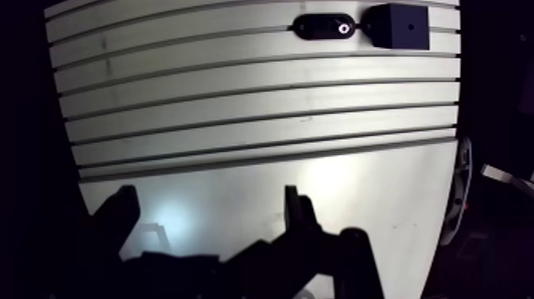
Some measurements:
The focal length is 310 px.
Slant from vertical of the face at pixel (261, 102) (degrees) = 90
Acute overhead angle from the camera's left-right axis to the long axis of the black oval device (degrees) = 7
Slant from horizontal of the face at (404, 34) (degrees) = 2
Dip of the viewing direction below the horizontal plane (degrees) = 71
